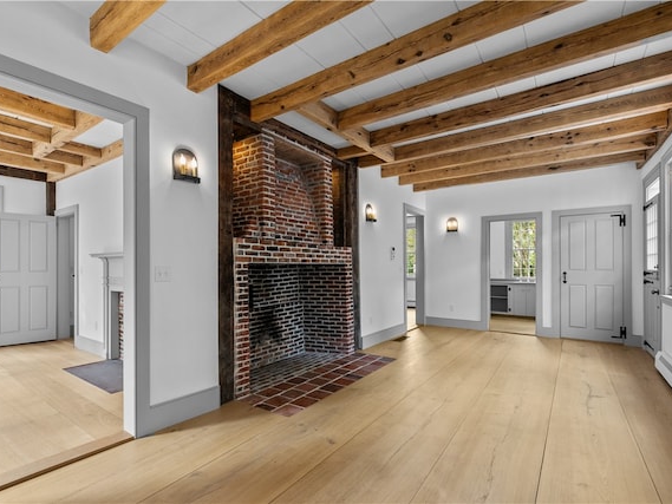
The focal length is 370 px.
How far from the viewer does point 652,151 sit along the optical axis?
15.5 ft

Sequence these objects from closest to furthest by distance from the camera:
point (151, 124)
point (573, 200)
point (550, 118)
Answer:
point (151, 124) → point (550, 118) → point (573, 200)

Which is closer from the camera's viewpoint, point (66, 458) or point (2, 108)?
point (66, 458)

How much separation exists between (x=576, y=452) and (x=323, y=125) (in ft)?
11.3

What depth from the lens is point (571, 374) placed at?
13.7 feet

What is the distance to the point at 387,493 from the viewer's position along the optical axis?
2022 millimetres

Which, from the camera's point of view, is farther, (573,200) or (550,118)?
(573,200)

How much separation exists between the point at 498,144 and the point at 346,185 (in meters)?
2.12

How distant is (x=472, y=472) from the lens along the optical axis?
88.0 inches

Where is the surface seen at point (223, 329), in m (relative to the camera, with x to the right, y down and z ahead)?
(-1.01, 0.70, 3.26)

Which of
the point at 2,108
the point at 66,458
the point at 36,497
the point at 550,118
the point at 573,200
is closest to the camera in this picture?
the point at 36,497

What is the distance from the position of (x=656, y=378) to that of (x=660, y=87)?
2.96 metres

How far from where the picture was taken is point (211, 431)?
8.98 feet

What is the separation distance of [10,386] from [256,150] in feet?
11.4

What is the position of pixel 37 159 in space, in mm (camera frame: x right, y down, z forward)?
(-4387, -1352, 5263)

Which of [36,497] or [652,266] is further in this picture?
[652,266]

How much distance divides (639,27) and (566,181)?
13.5 ft

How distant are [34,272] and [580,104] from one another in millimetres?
7781

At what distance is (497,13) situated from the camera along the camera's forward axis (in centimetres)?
224

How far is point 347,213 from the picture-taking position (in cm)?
525

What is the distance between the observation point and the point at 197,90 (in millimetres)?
3016

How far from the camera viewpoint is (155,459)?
2336 mm

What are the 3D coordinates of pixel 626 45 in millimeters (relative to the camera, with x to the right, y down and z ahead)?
(1933, -1378, 2515)
